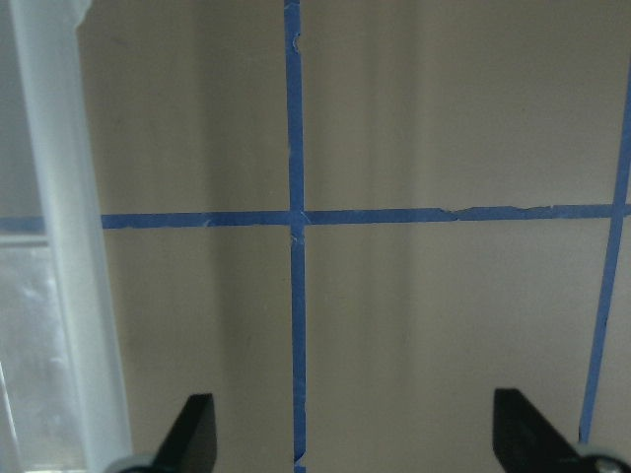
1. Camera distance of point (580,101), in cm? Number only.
31.6
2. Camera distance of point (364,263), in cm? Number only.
33.2
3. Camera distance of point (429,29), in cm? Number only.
29.7
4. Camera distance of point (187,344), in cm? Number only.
33.6
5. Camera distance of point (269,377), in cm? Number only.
34.7
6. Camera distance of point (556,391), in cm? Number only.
37.1
